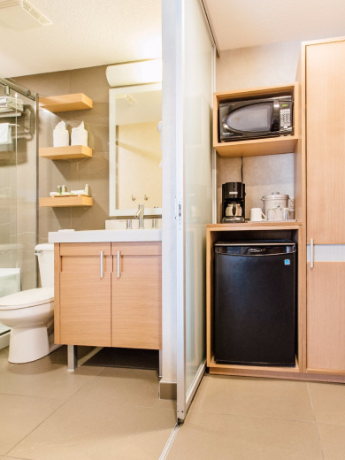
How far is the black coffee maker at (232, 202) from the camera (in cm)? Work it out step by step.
Endpoints: (234, 181), (233, 222)
True size ≈ 33.4 cm
Apparent size = √((234 − 233)² + (222 − 181)²) = 41 px
Focal length ≈ 290 px
Distance from the camera = focal length × true size ÷ apparent size = 290 × 33.4 ÷ 41 = 236.2 cm
